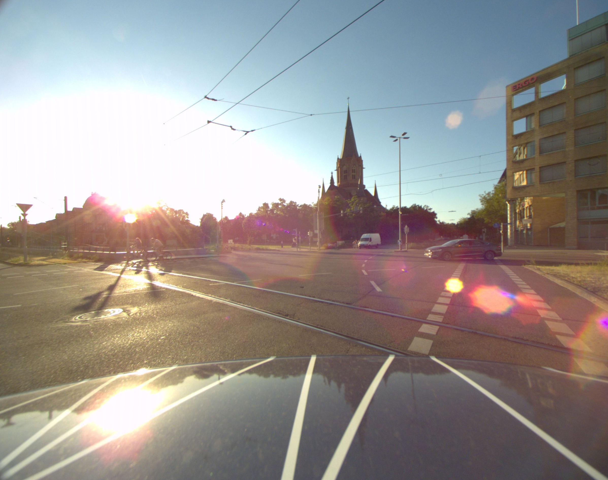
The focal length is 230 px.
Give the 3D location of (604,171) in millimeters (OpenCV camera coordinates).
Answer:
(32636, -7470, 23584)

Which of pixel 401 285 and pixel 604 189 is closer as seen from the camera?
pixel 401 285

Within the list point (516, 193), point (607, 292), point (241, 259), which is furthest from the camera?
point (516, 193)

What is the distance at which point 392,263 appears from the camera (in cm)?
1490

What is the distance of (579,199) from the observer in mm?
26180

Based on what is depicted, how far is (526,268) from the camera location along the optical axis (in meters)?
11.6

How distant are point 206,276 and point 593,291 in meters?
13.1

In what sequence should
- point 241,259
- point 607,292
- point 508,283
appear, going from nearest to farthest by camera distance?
point 607,292 → point 508,283 → point 241,259

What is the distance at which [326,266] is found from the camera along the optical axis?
13.7m

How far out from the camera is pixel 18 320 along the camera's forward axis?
5.38 meters

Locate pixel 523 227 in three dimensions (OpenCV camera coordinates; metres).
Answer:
(42.45, -2.47, 42.80)

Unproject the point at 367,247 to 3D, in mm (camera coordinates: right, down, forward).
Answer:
(11214, 1311, 40109)

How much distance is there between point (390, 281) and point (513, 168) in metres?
35.1

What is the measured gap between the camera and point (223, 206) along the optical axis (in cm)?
6165

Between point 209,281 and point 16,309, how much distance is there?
483cm

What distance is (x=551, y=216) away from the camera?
34.3 m

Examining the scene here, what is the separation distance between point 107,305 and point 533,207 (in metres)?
51.8

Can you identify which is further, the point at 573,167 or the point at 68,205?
the point at 68,205

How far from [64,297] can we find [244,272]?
19.8 feet

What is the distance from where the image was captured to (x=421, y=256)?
64.8 feet

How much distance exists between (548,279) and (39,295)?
56.3 feet

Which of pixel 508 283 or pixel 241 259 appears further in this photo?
pixel 241 259

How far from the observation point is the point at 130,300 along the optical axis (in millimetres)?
6912
